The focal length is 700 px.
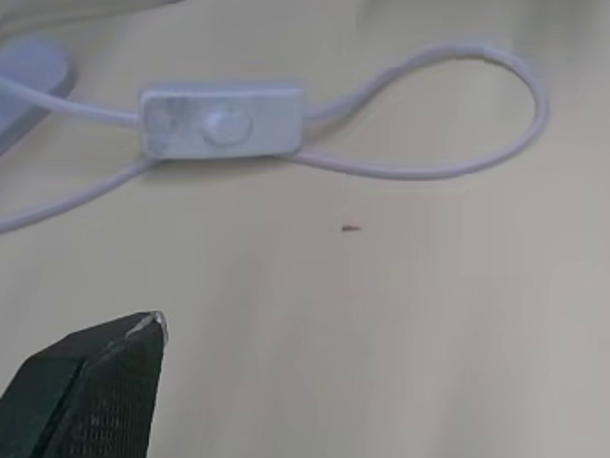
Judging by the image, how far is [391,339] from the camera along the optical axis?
0.219 m

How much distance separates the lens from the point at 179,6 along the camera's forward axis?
331mm

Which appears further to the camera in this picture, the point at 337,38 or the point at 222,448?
the point at 337,38

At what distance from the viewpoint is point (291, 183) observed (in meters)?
0.261

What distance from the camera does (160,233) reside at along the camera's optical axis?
0.248 metres

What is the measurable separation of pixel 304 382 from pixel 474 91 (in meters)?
0.149

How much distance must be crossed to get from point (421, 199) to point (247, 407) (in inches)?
3.93

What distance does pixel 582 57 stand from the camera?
304mm

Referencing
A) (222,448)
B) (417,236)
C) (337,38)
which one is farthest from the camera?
(337,38)

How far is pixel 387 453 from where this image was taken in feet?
0.641

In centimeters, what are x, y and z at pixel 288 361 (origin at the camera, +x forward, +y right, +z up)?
(21.5, -0.5, -4.1)

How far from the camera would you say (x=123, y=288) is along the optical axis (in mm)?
233

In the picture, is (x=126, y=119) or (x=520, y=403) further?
(x=126, y=119)

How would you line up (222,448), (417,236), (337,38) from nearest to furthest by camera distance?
(222,448) → (417,236) → (337,38)

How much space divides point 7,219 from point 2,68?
63 millimetres

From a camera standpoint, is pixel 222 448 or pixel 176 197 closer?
pixel 222 448

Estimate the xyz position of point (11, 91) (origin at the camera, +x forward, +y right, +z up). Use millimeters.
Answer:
(271, -110, 51)

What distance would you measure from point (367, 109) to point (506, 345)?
11.6cm

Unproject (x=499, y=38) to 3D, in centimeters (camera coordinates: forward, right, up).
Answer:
(31.4, 8.7, 8.5)

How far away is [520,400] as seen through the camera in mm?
204

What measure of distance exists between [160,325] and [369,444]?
113mm

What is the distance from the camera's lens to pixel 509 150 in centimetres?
26.9

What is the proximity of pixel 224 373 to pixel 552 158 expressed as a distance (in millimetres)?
149
